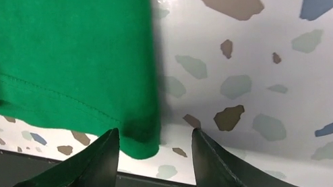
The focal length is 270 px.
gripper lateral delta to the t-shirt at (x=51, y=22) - 53 mm left
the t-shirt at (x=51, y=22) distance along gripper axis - 35 mm
